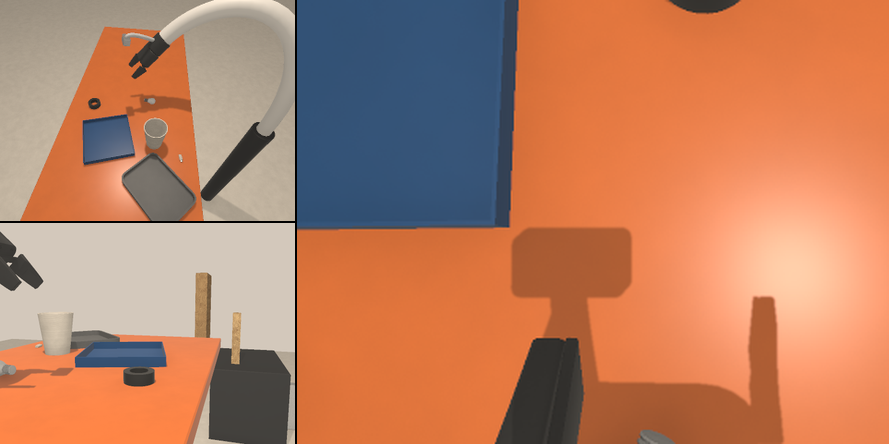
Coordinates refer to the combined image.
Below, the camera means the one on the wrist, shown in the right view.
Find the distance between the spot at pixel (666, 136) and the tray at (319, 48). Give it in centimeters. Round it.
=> 18 cm
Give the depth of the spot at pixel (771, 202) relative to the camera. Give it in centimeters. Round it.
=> 28 cm
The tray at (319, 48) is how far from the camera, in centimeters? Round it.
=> 32 cm
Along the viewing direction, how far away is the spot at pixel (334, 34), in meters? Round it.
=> 0.32 m
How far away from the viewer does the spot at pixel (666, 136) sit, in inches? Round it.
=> 11 in
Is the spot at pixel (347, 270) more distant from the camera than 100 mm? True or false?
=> True
